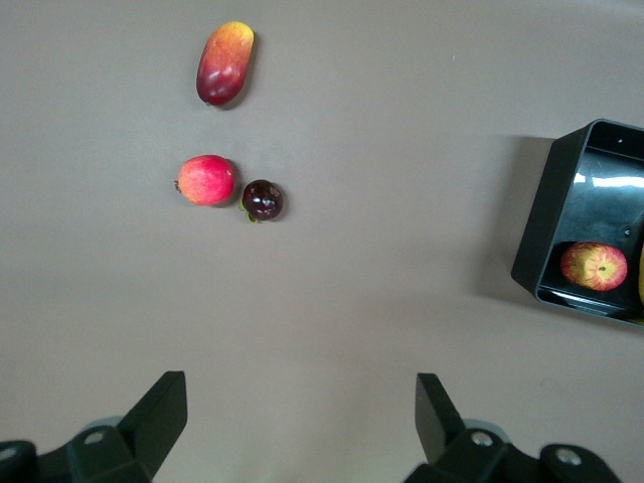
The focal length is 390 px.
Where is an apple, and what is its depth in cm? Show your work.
Pixel: (593, 268)
Opposite edges: (593, 243), (593, 290)
Size in pixels = 290 - 243 = 47 px
Real size ≈ 6.6 cm
Depth = focal length * real size / size in pixels = 390 * 6.6 / 47 = 54.8 cm
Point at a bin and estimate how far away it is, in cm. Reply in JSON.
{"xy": [547, 216], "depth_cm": 52.9}
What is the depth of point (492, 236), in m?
0.603
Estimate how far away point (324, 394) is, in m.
0.652
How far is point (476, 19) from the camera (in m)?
0.562
